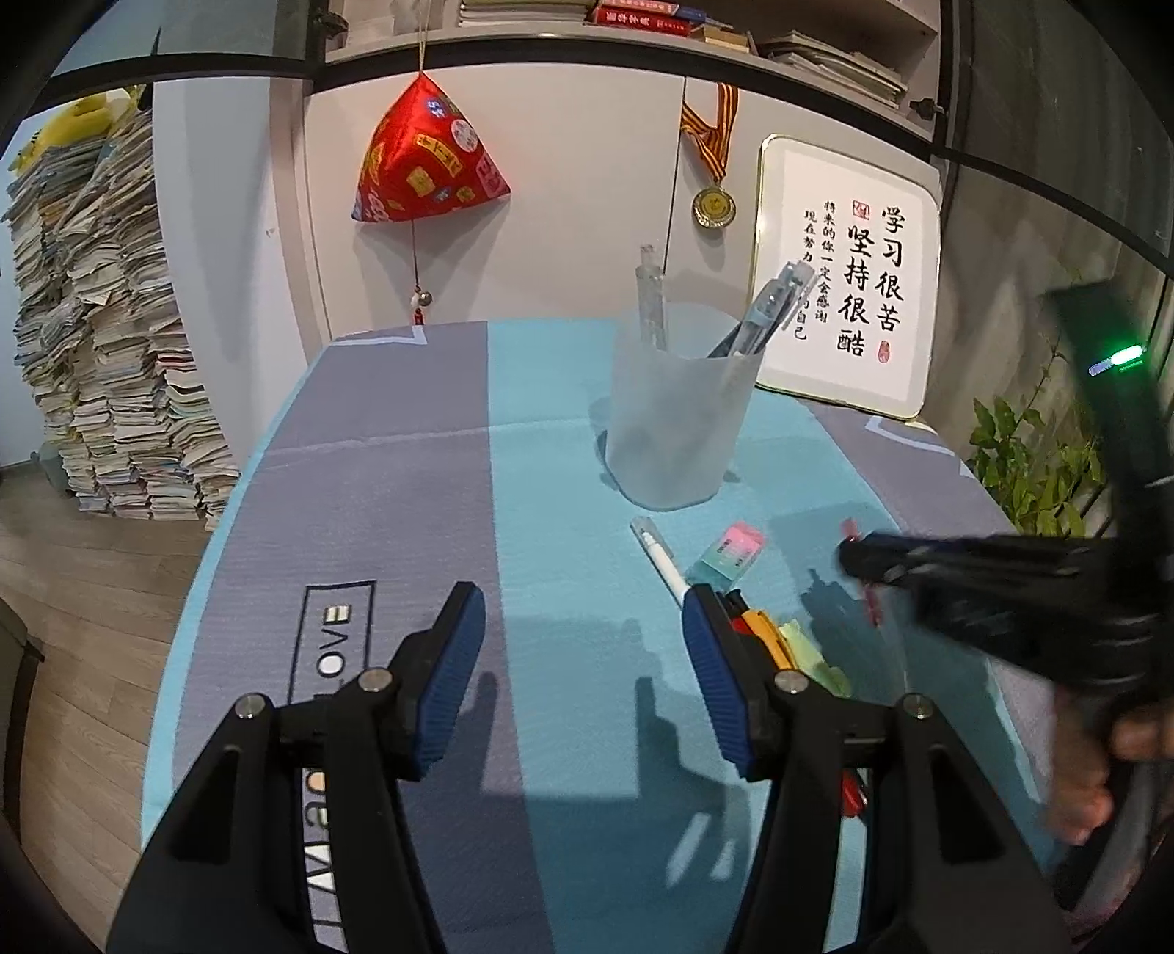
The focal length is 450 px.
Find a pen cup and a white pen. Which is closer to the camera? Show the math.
Pen cup: at (679, 402), depth: about 20.2 cm
White pen: at (646, 531), depth: about 23.4 cm
Comparison: 20.2 < 23.4
Answer: pen cup
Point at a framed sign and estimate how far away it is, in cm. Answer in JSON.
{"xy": [858, 346], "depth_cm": 33.3}
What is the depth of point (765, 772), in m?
0.06
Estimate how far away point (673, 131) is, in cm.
46.8
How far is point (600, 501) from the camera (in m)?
0.25
